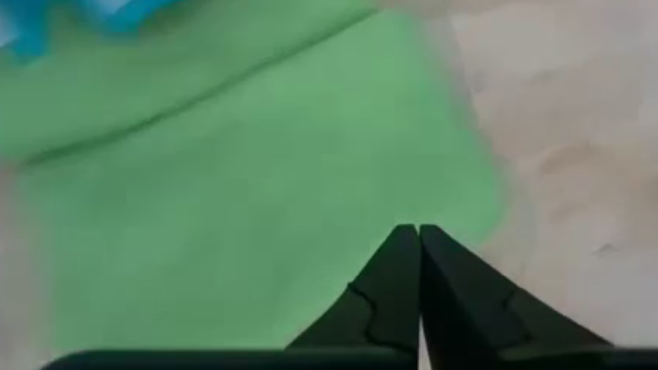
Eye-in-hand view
[INFO] sensor-to-point at 15,311 distance: 220 millimeters.
[INFO] point-to-point distance the point at 434,22–the point at 360,261: 138 millimeters.
[INFO] the point at 646,341 → the point at 384,165 length: 251 millimeters.
[INFO] camera depth of the point at 646,341: 343 millimeters.
[INFO] the point at 384,165 depth (from camera): 265 millimeters.
[INFO] the point at 360,261 camera range: 266 millimeters.
[INFO] the point at 392,160 camera distance: 266 millimeters.
[INFO] the point at 511,229 observed depth: 295 millimeters.
